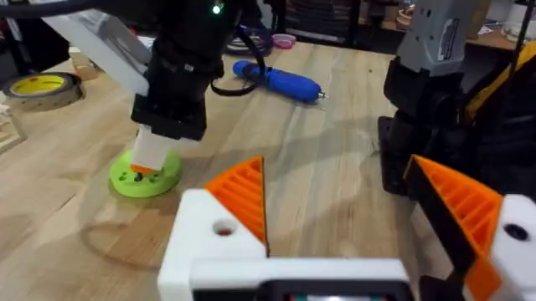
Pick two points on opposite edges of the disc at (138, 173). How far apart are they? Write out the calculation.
Actual size ≈ 8.7 cm
Endpoints: (109, 173), (180, 173)
Size in pixels = 180 - 109 = 71 px
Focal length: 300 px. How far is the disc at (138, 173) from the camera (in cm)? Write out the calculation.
Distance = focal length · actual size / size in pixels = 300 · 8.7 / 71 = 36.8 cm
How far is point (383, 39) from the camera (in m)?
1.651
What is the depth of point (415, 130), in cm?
41.2
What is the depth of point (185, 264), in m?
0.116
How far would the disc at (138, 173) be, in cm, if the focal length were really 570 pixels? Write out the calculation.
Distance = focal length · actual size / size in pixels = 570 · 8.7 / 71 = 69.8 cm
